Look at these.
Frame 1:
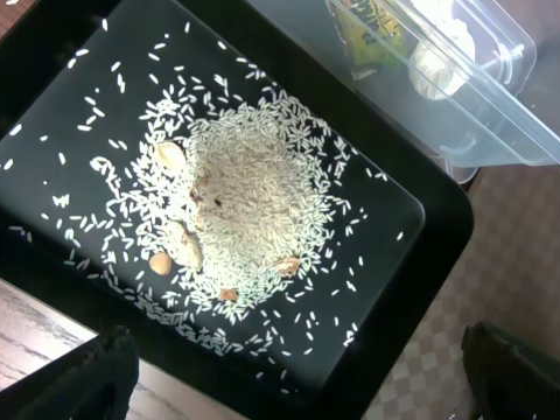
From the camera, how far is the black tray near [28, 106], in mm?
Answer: approx. 221mm
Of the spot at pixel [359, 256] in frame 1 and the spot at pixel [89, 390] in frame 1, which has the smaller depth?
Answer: the spot at pixel [89, 390] in frame 1
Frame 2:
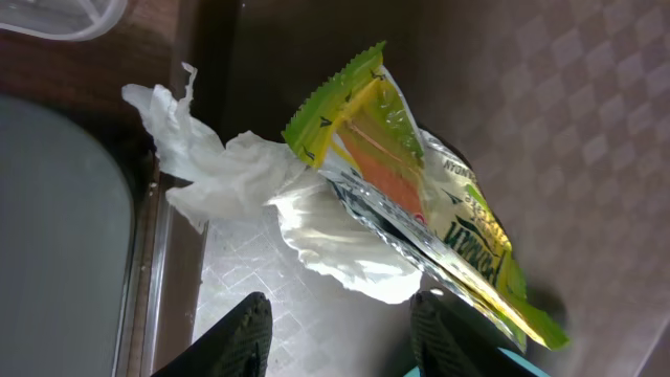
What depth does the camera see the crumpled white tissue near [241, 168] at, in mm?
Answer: approx. 101mm
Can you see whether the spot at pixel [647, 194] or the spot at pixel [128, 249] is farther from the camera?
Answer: the spot at pixel [647, 194]
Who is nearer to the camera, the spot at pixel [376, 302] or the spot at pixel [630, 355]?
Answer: the spot at pixel [376, 302]
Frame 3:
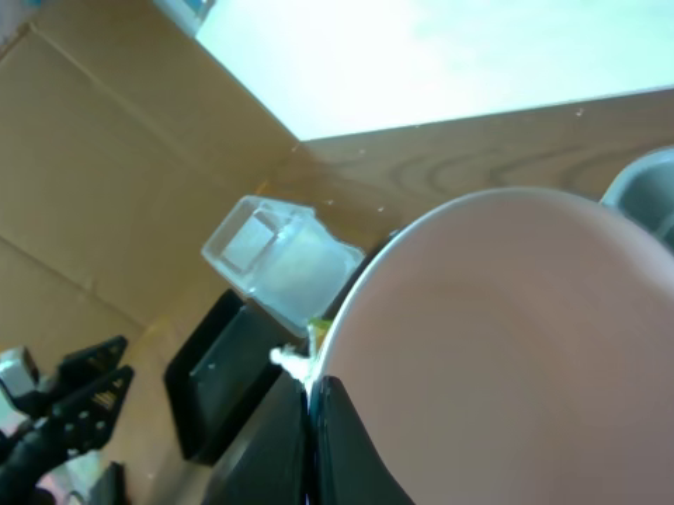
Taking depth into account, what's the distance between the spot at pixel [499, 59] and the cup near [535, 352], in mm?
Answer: approx. 446mm
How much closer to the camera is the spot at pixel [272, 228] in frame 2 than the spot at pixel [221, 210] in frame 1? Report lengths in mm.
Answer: 108mm
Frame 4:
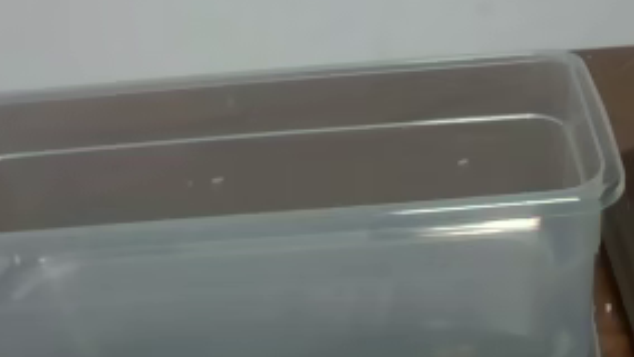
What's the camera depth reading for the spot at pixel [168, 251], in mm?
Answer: approx. 269mm
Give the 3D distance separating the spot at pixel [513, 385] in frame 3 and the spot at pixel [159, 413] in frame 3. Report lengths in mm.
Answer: approx. 759mm
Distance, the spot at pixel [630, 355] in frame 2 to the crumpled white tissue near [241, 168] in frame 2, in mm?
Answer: approx. 261mm
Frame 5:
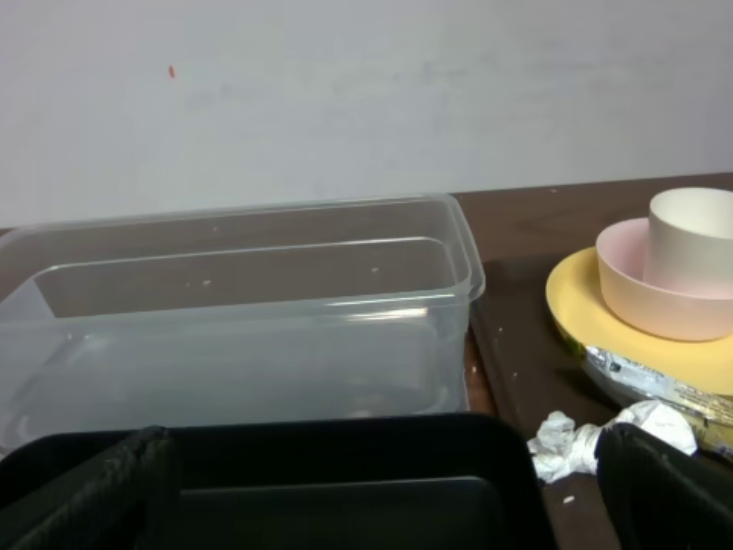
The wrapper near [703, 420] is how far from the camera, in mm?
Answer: approx. 241mm
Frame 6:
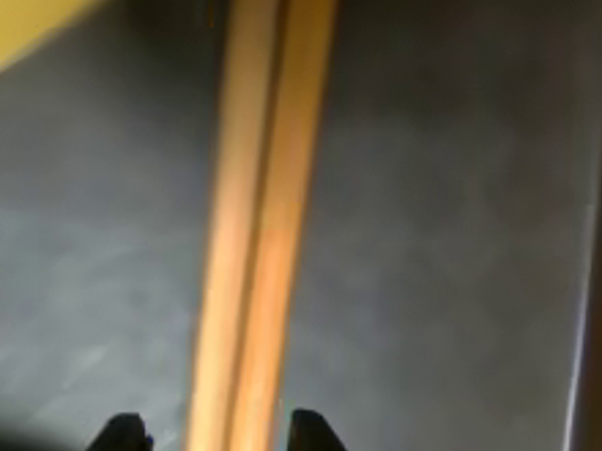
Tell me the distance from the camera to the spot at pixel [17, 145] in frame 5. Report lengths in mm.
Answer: approx. 566mm
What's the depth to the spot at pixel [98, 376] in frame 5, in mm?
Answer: approx. 276mm
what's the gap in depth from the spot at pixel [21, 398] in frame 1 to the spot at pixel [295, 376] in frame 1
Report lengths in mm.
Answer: approx. 190mm
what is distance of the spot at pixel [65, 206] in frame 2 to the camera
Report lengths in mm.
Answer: approx. 116mm
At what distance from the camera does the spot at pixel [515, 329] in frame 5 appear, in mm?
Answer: approx. 369mm
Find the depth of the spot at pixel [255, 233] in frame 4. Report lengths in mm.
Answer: approx. 259mm
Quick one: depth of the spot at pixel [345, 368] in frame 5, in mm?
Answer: approx. 271mm
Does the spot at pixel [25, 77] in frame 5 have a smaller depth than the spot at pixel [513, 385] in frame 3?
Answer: no
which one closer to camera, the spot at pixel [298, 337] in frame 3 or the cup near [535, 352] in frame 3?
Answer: the cup near [535, 352] in frame 3
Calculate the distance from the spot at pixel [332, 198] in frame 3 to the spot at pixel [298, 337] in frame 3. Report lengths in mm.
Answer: approx. 296mm
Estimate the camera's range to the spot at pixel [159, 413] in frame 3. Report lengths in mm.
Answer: approx. 766mm
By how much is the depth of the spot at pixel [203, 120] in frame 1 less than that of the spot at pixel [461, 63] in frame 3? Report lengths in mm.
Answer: 303mm
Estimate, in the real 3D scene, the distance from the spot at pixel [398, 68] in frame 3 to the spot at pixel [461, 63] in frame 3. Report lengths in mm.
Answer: approx. 110mm
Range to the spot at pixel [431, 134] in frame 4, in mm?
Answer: approx. 357mm
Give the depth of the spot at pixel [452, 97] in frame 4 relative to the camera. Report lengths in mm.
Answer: approx. 344mm
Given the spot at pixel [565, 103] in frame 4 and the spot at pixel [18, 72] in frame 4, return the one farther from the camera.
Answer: the spot at pixel [18, 72] in frame 4
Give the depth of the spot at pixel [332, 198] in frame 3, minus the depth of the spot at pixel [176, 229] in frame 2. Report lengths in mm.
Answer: 680mm
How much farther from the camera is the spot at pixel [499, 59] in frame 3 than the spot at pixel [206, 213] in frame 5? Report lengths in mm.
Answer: 137mm
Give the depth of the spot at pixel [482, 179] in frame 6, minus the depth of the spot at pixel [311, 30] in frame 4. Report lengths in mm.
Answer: -449mm
